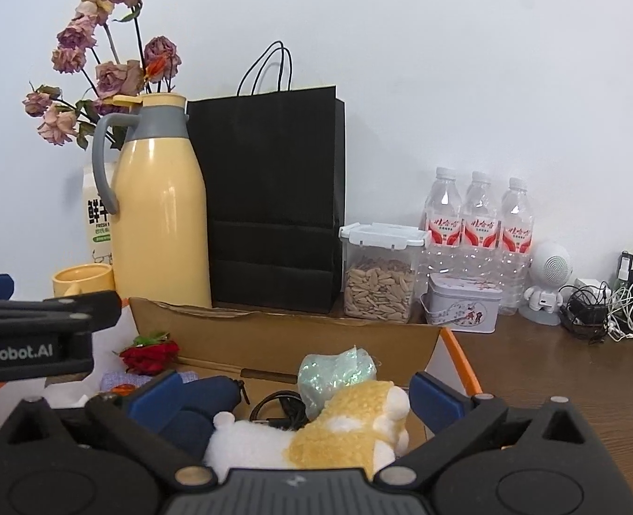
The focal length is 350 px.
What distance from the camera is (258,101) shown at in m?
0.485

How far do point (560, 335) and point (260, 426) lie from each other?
50.1 centimetres

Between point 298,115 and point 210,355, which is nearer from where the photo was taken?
point 210,355

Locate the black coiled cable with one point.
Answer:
[281, 410]

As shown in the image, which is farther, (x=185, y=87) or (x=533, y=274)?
(x=185, y=87)

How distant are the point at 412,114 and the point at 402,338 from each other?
1.320ft

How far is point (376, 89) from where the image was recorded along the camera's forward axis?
1.778 feet

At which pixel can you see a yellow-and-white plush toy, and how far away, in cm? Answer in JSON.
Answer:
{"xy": [320, 436], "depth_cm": 16.1}

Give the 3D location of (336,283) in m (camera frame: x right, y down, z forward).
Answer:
(0.030, 0.039, 0.522)

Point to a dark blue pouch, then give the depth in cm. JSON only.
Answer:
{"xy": [204, 403], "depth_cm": 20.9}

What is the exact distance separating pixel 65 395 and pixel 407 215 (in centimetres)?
54.3

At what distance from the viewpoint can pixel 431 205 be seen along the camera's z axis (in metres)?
0.533

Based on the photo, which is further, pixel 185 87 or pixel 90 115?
pixel 185 87

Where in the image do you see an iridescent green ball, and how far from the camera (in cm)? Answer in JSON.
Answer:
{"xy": [334, 371], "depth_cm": 25.6}

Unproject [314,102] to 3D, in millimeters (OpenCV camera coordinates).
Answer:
(0, -217, 455)

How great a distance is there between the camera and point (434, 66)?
51.1 centimetres

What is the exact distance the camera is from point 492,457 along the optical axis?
55 millimetres

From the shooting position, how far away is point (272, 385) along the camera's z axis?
31.9 cm

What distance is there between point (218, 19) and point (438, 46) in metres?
0.417

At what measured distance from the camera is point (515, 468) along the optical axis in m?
0.049

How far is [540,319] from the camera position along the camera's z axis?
0.498m
